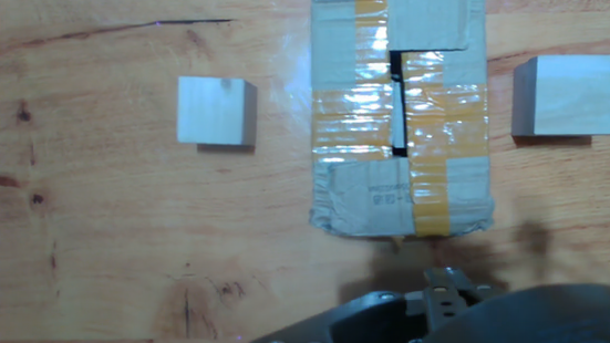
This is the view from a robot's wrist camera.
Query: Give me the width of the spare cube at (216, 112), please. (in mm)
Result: roughly 61 millimeters
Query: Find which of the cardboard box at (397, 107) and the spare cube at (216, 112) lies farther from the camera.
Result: the spare cube
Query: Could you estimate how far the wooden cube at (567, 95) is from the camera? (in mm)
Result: It's roughly 365 millimeters from the lens.
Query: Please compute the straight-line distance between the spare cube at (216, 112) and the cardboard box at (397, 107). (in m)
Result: Roughly 0.148 meters.
